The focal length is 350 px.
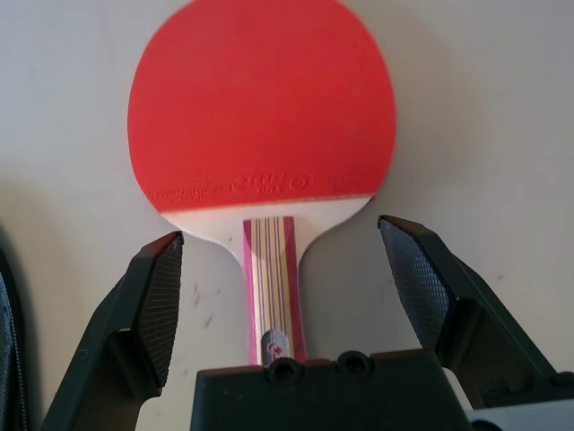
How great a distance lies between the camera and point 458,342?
0.295 feet

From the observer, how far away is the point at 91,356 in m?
0.072

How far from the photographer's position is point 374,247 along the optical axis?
19.7 centimetres

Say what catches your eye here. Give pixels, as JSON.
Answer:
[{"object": "paddle", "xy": [261, 108]}]

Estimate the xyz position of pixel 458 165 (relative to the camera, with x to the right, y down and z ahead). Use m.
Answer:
(0.102, -0.028, 0.202)

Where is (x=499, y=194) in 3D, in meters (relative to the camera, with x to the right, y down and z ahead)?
(0.123, -0.012, 0.198)

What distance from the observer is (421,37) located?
8.59 inches

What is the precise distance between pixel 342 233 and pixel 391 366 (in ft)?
0.450

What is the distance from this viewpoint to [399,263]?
118 mm

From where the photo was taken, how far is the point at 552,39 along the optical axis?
0.215 metres

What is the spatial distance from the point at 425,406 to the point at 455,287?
36 millimetres

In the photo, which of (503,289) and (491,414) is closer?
(491,414)

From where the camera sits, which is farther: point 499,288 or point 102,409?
point 499,288

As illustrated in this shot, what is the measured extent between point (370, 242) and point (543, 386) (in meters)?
0.133

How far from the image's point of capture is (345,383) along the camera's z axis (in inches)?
2.41

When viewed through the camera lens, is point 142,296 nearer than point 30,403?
Yes

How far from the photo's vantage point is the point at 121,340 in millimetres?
79

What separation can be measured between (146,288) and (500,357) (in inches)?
3.31
